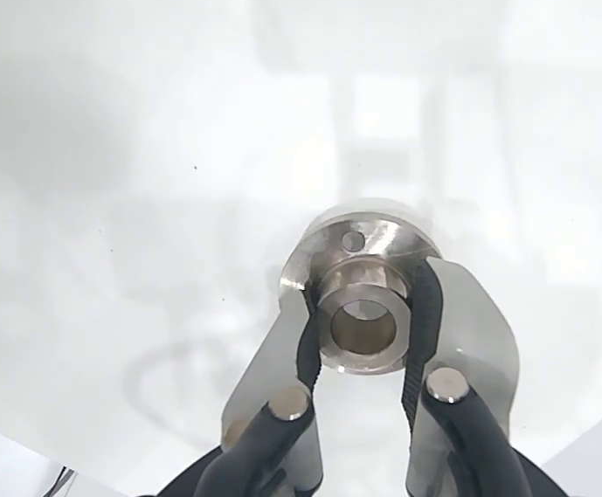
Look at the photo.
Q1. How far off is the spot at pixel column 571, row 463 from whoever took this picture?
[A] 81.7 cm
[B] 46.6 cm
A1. A

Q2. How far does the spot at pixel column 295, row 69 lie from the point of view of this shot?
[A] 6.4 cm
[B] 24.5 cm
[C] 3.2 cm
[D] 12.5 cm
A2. D

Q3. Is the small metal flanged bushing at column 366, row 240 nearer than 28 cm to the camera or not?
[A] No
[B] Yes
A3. B

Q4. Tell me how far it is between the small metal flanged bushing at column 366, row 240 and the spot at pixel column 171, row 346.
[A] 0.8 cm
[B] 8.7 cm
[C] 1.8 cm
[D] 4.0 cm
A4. B

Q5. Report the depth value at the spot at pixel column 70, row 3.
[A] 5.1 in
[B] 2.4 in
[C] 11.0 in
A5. A

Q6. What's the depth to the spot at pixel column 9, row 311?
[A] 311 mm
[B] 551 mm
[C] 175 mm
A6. C

